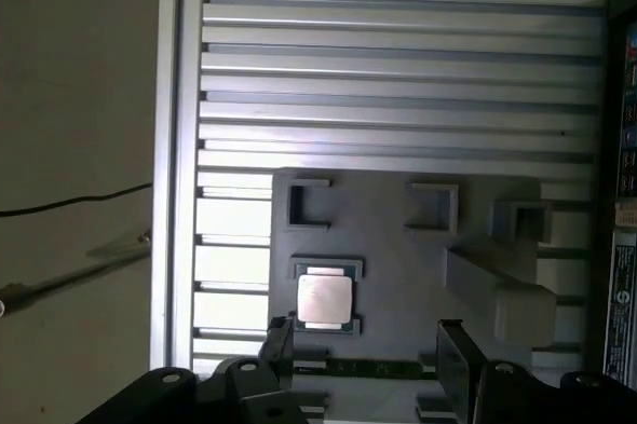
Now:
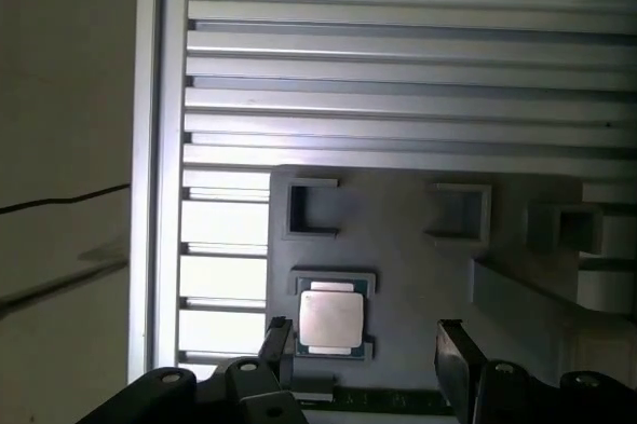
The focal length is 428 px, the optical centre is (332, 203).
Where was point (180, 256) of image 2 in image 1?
[195, 246]
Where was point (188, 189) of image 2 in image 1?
[202, 188]
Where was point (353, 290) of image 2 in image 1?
[343, 274]
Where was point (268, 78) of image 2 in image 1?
[271, 93]
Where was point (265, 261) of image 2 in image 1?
[268, 250]
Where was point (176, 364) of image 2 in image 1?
[191, 340]
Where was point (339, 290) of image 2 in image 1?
[331, 274]
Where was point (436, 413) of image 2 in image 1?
[415, 378]
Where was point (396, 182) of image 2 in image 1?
[381, 182]
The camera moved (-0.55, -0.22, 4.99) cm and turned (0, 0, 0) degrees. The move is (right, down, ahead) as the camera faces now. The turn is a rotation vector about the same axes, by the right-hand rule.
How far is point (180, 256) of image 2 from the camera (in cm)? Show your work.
Same point in image 1: (195, 246)
Lens distortion: small
Corrected for the turn = (195, 246) rotated by (0, 0, 0) degrees = (195, 246)
Disparity in x = 195 - 180 = 15 px
Pixels from centre = 195 - 332 = -137 px
Depth = (focal length * move right - pixels from centre * move ahead) / disparity = (428 * (-0.55) - (-137) * 4.99) / 15 = (-235.4 - (-683.63)) / 15 = 448.23 / 15 = 29.9 cm
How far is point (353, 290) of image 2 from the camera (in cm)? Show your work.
Same point in image 1: (343, 274)
Lens distortion: small
Corrected for the turn = (343, 274) rotated by (0, 0, 0) degrees = (343, 274)
Disparity in y = 274 - 290 = -16 px
Pixels from centre = 274 - 203 = 71 px
Depth = (focal length * move down - pixels from centre * move ahead) / disparity = (428 * (-0.22) - 71 * 4.99) / (-16) = (-94.16 - 354.29) / (-16) = -448.45 / (-16) = 28.0 cm
